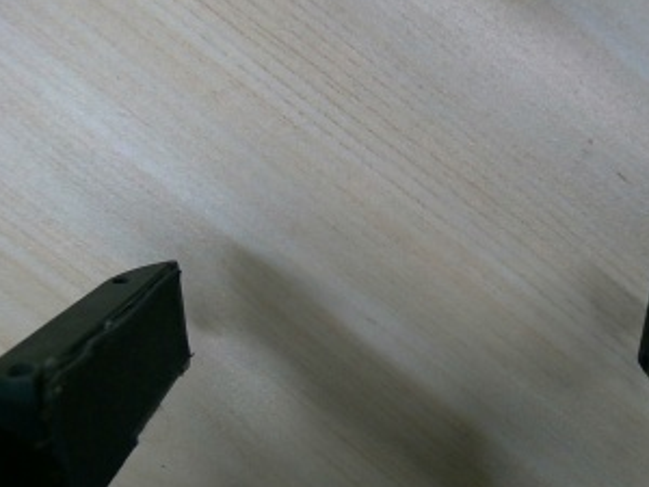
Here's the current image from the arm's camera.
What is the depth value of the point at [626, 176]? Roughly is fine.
It's about 4in away.
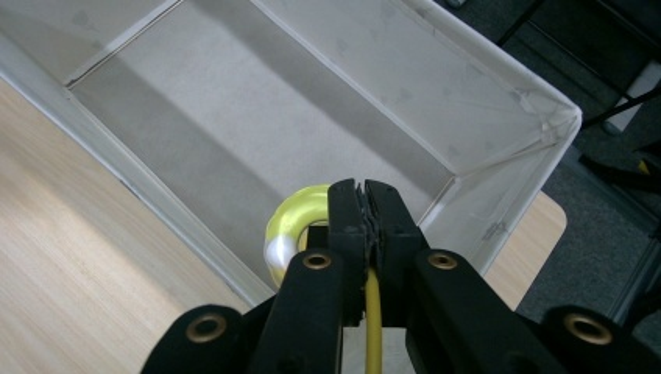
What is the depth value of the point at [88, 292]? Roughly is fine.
It's about 15in away.
